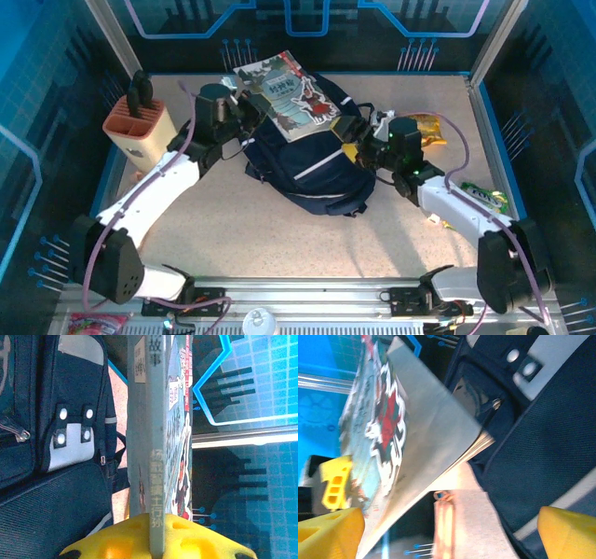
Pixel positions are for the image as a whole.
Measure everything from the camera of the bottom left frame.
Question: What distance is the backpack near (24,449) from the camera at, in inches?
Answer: Roughly 9.8 in.

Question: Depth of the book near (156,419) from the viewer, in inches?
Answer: Roughly 2.3 in from the viewpoint.

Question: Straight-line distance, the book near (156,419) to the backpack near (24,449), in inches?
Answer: Straight line: 9.1 in.

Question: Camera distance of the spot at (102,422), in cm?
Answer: Close to 40.9 cm.

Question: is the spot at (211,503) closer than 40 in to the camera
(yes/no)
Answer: Yes.

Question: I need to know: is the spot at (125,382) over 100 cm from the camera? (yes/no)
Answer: No.

